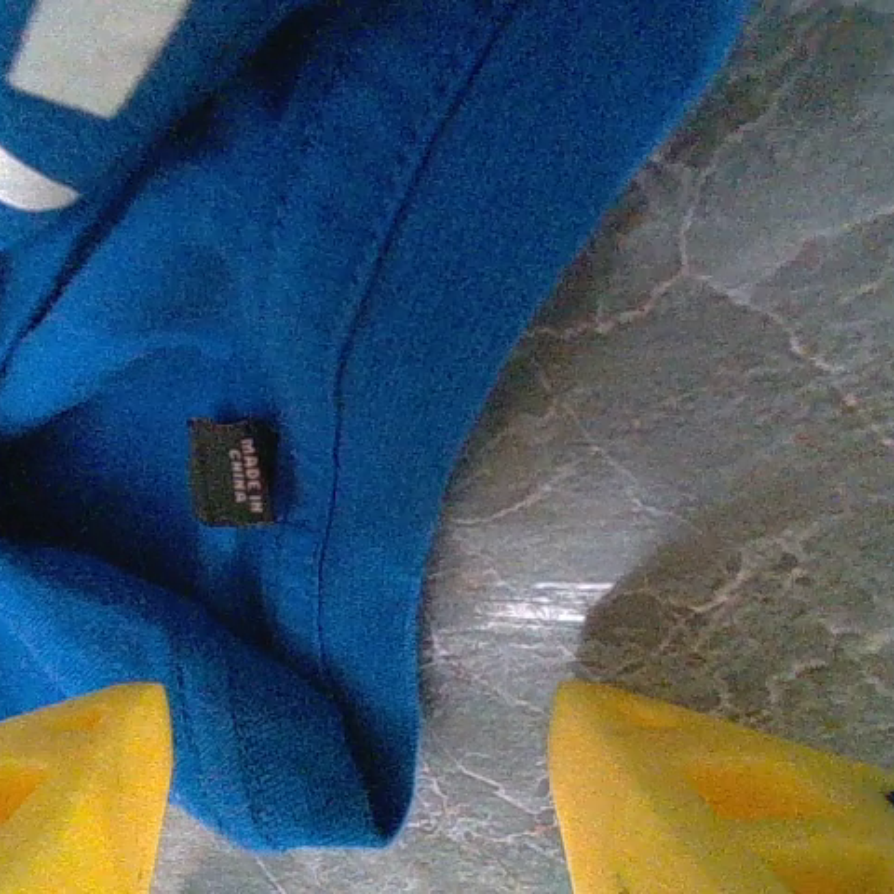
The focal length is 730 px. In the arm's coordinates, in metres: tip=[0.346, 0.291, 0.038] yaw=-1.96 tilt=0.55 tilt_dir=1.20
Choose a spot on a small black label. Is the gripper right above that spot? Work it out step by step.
Small black label: pixel (233, 472)
Going straight down, the gripper lands at: (401, 660)
Offset right in the image ~ -0.023 m
Offset up in the image ~ 0.027 m
Image right, in the arm's axes = (cos(yaw), sin(yaw)) = (cos(-1.96), sin(-1.96)) = (-0.379, -0.925)
Image up, in the arm's axes = (-sin(yaw), cos(yaw)) = (0.925, -0.379)
Move = offset right * image right + offset up * image up = -0.023 * (-0.379, -0.925) + 0.027 * (0.925, -0.379) = (0.034, 0.011) m
Goal = tip + move = (0.346, 0.291) + (0.034, 0.011) = (0.380, 0.302) m
Distance to move = sqrt(0.034**2 + 0.011**2) = 0.036 m
Lined up (within 0.02 m)? 0.036 >= 0.02, so no
